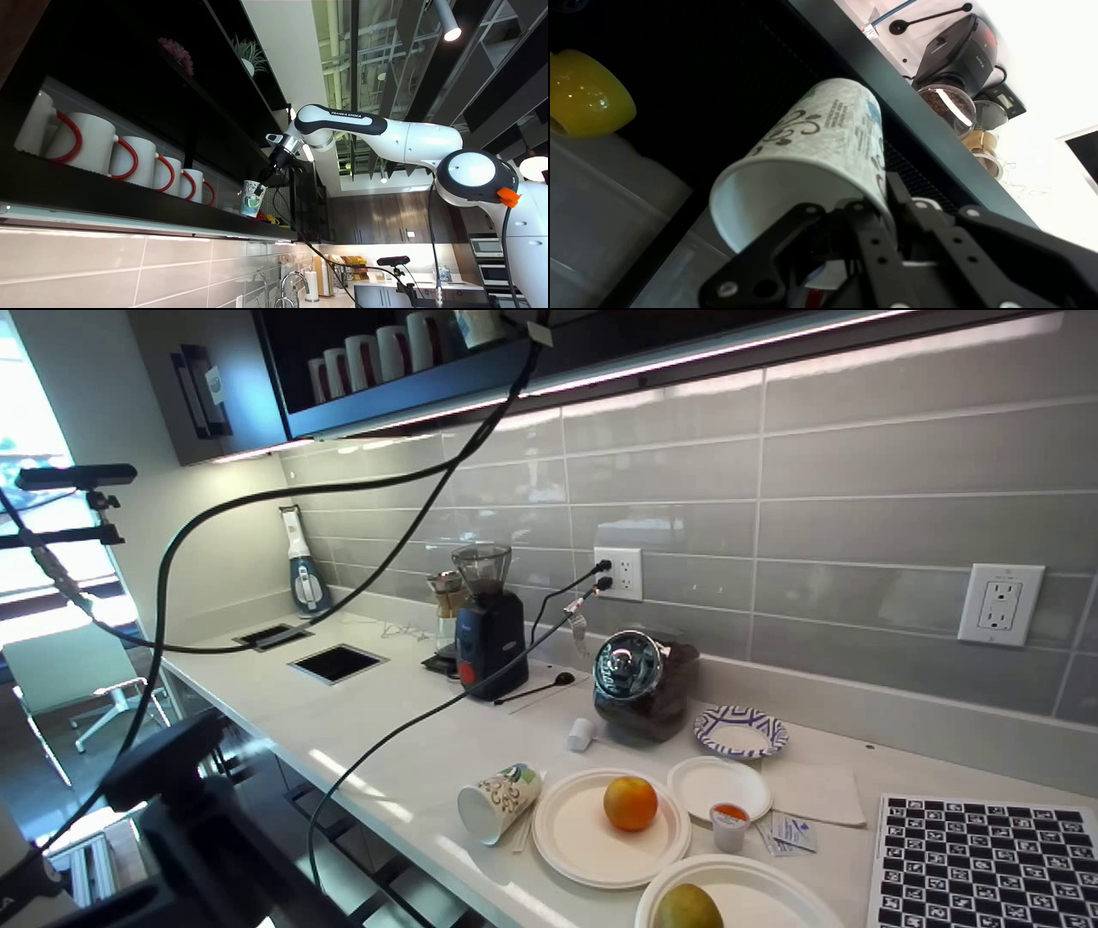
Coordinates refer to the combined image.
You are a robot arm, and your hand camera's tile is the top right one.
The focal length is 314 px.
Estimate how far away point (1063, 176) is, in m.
1.002
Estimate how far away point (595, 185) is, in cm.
39.1
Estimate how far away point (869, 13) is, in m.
0.861
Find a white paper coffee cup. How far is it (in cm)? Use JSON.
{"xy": [824, 132], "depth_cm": 14.9}
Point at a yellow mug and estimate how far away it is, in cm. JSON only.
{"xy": [588, 94], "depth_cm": 32.3}
